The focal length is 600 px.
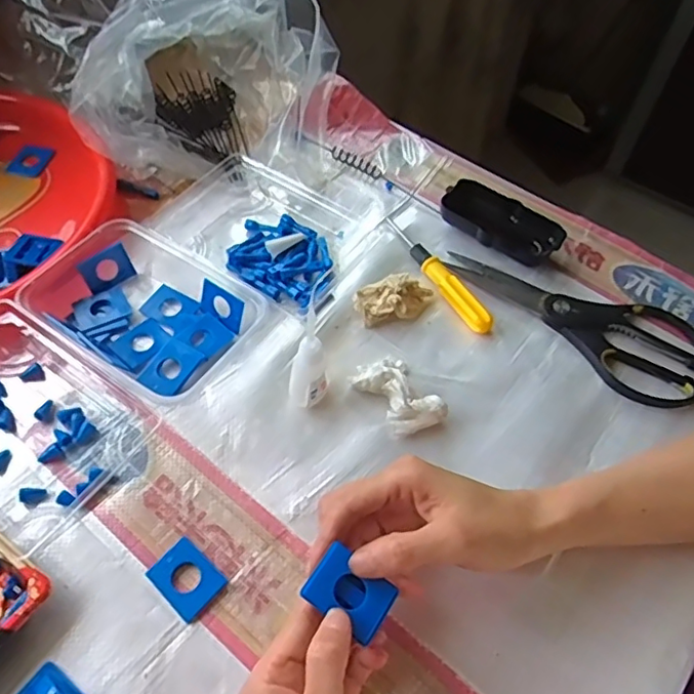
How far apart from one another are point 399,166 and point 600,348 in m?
0.269

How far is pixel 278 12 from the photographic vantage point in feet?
1.915

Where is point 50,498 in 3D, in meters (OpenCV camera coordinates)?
(-0.195, 0.100, 0.393)

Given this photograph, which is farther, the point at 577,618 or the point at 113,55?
the point at 113,55

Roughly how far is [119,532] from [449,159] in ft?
1.531

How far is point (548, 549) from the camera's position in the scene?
0.348 m

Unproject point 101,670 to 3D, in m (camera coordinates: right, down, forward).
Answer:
(-0.139, 0.184, 0.340)

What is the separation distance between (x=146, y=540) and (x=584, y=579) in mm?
278

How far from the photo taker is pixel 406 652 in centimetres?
34.9

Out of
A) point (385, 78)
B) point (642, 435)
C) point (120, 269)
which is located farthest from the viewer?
point (385, 78)

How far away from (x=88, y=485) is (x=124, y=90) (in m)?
0.355

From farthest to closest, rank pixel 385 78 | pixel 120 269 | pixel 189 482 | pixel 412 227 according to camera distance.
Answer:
1. pixel 385 78
2. pixel 412 227
3. pixel 120 269
4. pixel 189 482

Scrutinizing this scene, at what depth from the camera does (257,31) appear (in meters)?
0.593

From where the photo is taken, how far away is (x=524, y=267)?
20.80 inches

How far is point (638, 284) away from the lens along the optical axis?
0.535 meters

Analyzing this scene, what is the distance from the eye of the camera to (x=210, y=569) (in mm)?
371

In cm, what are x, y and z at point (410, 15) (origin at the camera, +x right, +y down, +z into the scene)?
(15.2, -79.2, 142.5)

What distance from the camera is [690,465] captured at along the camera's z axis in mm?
383

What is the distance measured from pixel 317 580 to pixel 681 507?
231 millimetres

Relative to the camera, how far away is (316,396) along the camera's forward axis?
440 millimetres

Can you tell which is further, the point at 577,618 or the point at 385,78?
the point at 385,78

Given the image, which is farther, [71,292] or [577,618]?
[71,292]

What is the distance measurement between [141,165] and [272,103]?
0.458ft
